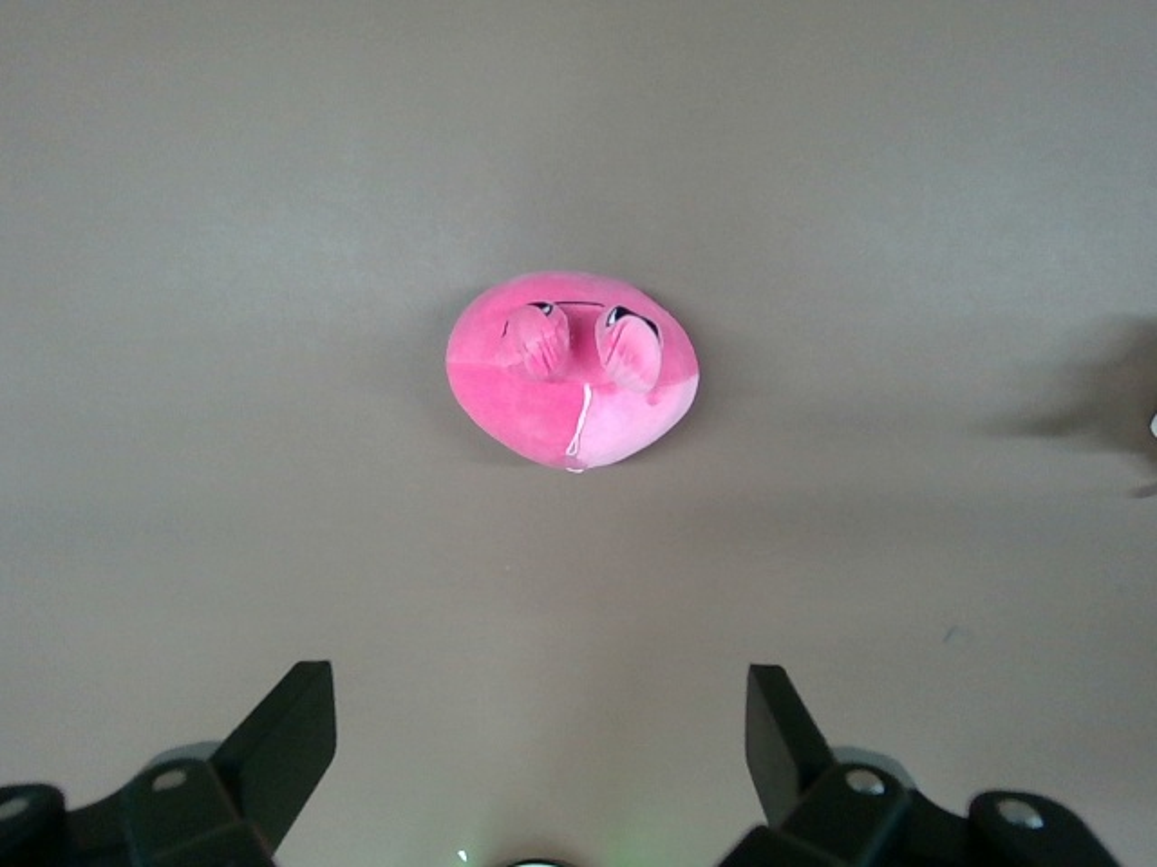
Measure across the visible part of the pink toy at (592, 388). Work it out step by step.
True size ≈ 16.7 cm
Edges: (493, 289), (648, 443)
Size in pixels = √((648 - 493)² + (443 - 289)²) = 218 px
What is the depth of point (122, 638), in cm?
66.0
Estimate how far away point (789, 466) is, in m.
0.621
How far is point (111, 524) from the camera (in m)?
0.641
